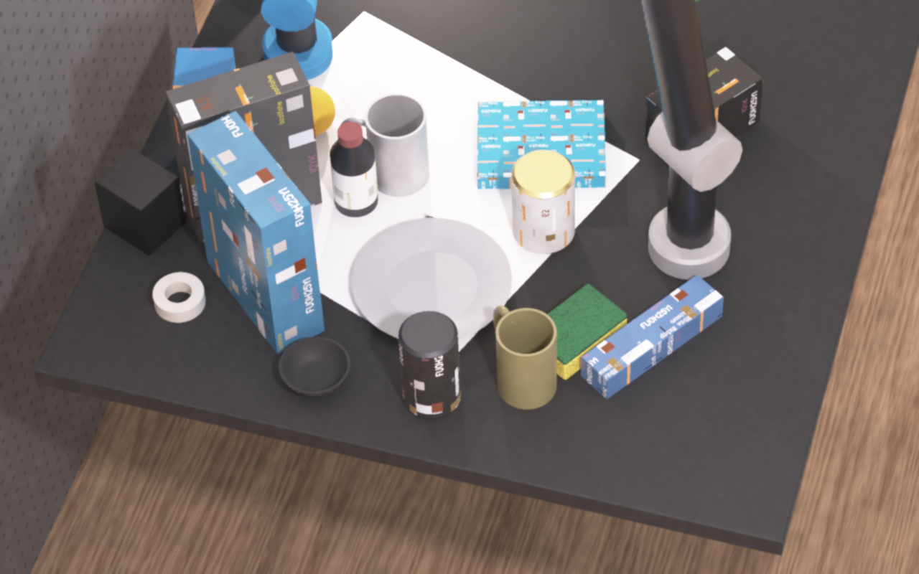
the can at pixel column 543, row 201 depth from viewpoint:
319 centimeters
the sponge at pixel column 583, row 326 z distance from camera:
316 centimeters
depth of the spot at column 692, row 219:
318 centimeters
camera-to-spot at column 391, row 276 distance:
325 centimeters
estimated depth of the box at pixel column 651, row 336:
314 centimeters
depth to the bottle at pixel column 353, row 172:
325 centimeters
